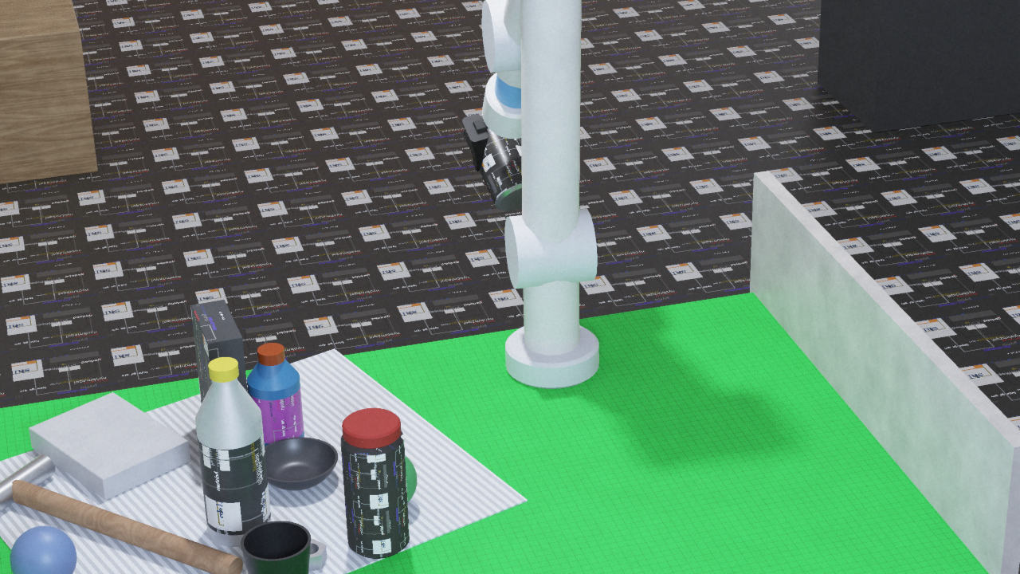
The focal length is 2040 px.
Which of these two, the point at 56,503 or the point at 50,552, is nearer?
the point at 50,552

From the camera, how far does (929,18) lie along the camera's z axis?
4.725 meters

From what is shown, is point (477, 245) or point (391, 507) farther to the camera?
point (477, 245)

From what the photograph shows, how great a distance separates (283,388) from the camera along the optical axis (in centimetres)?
226.9

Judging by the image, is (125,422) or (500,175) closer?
(125,422)

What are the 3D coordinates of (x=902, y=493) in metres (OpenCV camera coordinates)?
(0.425, 0.223, 2.210)

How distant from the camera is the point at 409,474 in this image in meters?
2.172

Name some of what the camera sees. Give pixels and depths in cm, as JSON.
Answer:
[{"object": "box", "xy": [109, 445], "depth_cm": 228.0}]

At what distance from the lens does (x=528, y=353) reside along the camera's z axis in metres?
2.431

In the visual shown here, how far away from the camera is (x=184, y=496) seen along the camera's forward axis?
2.234 meters

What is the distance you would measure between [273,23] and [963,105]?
6.243 ft

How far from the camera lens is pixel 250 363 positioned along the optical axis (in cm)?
391.2

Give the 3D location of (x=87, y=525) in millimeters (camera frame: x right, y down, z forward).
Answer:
(-449, 254, 2167)

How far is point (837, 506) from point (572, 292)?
0.418 metres

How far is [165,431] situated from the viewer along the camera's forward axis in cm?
230.3

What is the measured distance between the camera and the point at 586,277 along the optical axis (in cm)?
238.5

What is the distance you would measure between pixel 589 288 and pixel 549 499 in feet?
6.418

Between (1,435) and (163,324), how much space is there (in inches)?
67.17
